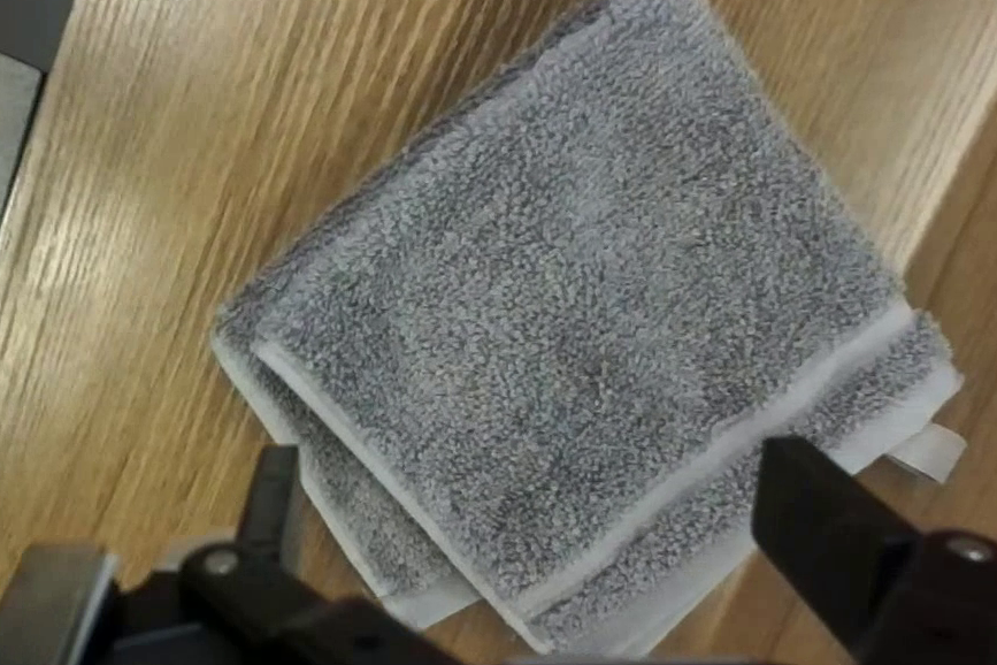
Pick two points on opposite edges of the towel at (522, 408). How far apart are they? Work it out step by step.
Real span ≈ 18.1 cm
Edge pixels: (337, 541), (833, 187)
Span in the image = sqrt((833 - 337)^2 + (541 - 187)^2) = 609 px
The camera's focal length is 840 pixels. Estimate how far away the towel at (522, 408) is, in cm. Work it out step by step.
Distance = focal length * real span / span in the image = 840 * 18.1 / 609 = 25.0 cm
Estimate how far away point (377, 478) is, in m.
0.245
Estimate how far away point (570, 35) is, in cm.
22.7
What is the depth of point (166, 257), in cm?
26.0
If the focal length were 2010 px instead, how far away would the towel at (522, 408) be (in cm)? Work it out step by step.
Distance = focal length * real span / span in the image = 2010 * 18.1 / 609 = 59.7 cm
